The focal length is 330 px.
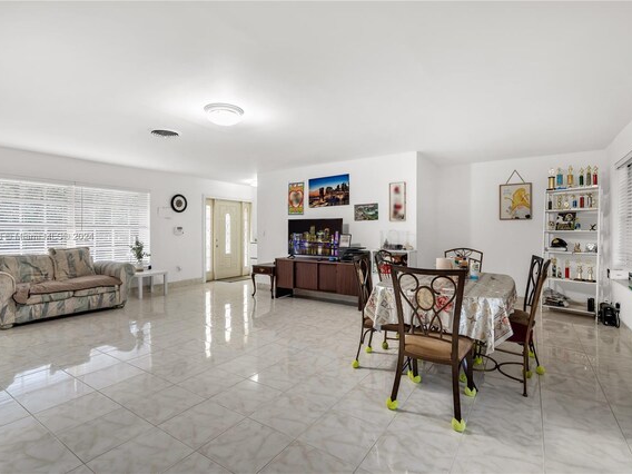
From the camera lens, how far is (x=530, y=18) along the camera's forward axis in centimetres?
199

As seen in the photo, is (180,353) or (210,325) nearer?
(180,353)

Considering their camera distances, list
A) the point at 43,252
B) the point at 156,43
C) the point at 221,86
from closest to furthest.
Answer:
1. the point at 156,43
2. the point at 221,86
3. the point at 43,252

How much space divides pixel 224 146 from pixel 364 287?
3042mm

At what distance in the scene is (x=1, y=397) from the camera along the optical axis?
235 centimetres

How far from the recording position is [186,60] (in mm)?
2406

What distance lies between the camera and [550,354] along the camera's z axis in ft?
10.8

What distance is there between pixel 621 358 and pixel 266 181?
5.84m

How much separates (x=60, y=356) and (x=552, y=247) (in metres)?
6.40

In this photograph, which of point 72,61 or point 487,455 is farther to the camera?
point 72,61

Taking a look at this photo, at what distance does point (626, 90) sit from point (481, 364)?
8.97 ft

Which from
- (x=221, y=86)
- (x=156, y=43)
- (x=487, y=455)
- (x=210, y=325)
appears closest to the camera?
(x=487, y=455)

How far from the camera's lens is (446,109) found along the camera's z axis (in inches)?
135

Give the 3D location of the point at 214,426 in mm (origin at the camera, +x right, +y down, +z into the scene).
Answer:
(-626, 1161, 2026)

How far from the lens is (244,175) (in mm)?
7239

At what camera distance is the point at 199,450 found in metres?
1.81

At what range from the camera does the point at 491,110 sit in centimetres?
347

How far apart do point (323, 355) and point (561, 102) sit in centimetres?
334

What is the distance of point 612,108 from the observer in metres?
3.44

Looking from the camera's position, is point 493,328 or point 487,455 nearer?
point 487,455

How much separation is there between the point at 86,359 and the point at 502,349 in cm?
403

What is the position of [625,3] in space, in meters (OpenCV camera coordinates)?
(1.71, -1.29, 1.89)

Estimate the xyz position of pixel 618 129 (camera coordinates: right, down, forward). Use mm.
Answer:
(3657, -1304, 4151)
